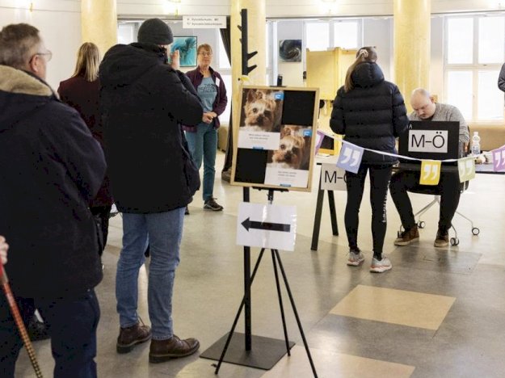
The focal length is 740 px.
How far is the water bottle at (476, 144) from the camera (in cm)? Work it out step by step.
Edges: (475, 131), (475, 155)
Physical span ≈ 21.1 cm
Apparent span = 155 − 131 = 24 px
Distance = focal length × physical span ÷ apparent span = 740 × 21.1 ÷ 24 = 650.6 cm
